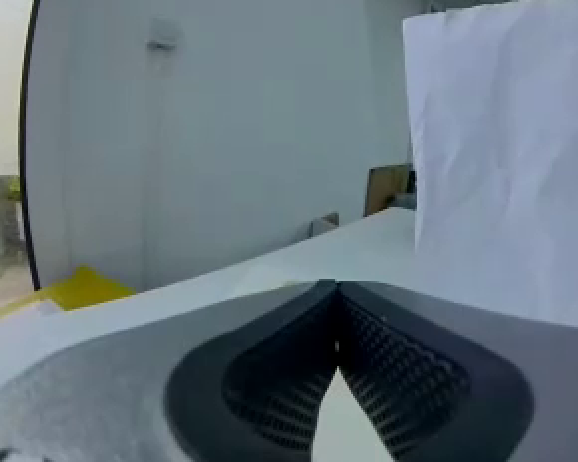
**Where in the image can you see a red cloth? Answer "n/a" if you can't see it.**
n/a

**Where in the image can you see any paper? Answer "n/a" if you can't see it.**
column 537, row 162

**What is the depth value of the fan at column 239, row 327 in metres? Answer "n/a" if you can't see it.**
n/a

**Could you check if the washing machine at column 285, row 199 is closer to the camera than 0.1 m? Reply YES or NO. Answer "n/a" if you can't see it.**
n/a

